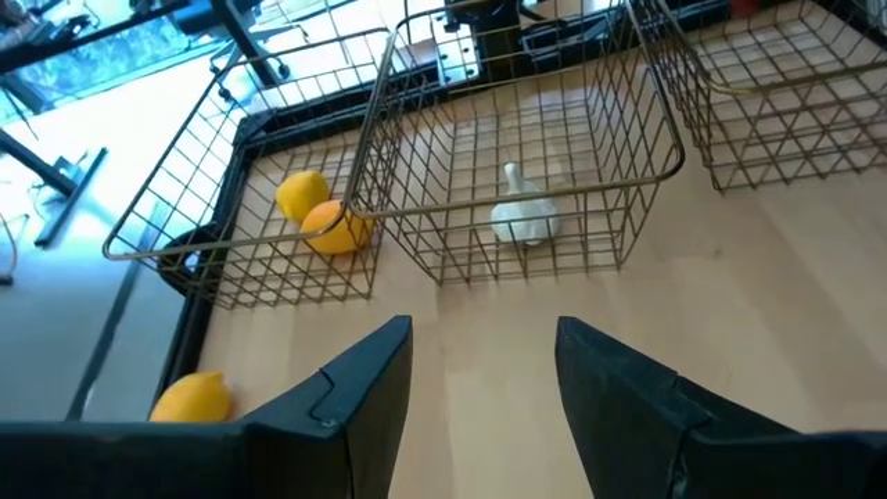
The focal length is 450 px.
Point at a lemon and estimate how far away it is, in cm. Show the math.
Position in the image: (302, 191)
Edges: (281, 210), (322, 176)
Size in pixels = √((322 - 281)² + (210 - 176)²) = 53 px
Physical size ≈ 5.7 cm
Distance = focal length · physical size / size in pixels = 450 · 5.7 / 53 = 48.4 cm
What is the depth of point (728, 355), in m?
0.303
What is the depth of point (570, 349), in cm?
9.5
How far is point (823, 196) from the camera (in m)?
0.352
